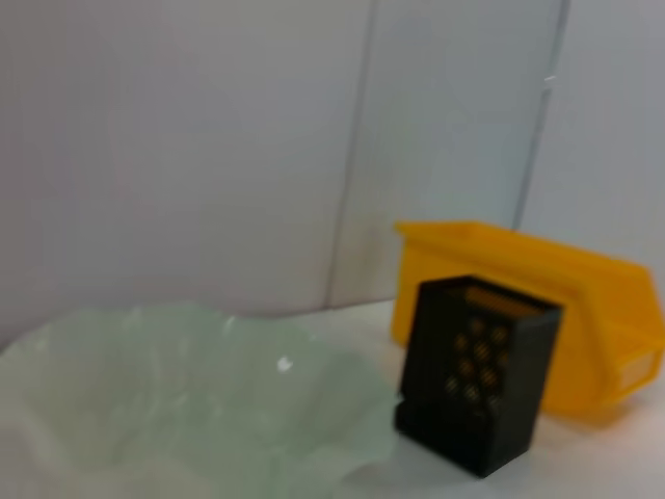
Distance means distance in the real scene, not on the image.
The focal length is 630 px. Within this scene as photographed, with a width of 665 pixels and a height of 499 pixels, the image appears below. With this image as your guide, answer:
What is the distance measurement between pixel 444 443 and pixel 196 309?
191mm

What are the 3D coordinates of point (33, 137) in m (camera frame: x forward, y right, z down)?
(0.438, -0.200, -0.079)

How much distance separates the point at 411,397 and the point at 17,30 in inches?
13.98

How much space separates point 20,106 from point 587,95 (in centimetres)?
75.6

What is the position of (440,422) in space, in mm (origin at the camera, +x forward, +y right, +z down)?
(416, 75, 112)

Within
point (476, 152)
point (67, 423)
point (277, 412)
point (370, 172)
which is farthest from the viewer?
point (476, 152)

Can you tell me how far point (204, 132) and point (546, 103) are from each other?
0.602 m

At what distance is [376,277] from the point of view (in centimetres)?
74.9

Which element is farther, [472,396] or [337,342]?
[337,342]

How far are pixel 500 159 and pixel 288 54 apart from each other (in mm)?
427

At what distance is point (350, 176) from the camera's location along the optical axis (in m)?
0.674

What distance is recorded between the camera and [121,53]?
465 mm

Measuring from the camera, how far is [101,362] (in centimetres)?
39.9

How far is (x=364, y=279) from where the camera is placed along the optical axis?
73.3 cm

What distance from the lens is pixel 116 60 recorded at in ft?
1.524

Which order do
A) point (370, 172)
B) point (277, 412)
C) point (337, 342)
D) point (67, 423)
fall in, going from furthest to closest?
point (370, 172)
point (337, 342)
point (277, 412)
point (67, 423)

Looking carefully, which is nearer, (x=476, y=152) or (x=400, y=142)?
(x=400, y=142)

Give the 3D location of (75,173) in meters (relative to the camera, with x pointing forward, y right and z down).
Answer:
(0.464, -0.182, -0.058)

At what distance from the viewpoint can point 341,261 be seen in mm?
696

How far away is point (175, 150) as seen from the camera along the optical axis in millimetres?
515

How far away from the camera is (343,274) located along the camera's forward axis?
70.5 cm

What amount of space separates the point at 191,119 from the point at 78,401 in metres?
0.245

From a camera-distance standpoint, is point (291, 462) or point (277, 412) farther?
point (277, 412)
